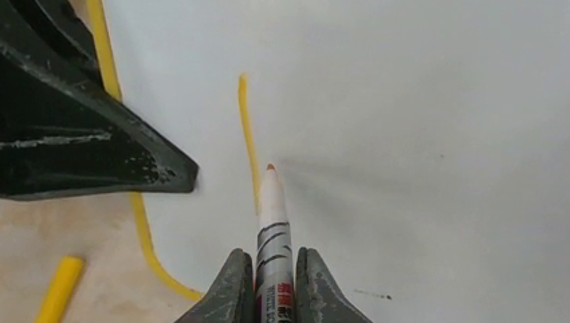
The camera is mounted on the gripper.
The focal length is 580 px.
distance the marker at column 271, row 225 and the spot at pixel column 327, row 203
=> around 5.7 cm
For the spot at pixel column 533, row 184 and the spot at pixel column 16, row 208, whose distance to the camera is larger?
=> the spot at pixel column 16, row 208
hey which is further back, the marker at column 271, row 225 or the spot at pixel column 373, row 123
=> the spot at pixel column 373, row 123
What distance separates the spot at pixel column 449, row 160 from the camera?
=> around 18.2 cm
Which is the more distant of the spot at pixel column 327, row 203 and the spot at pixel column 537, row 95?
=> the spot at pixel column 327, row 203
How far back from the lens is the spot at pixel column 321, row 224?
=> around 21.5 cm
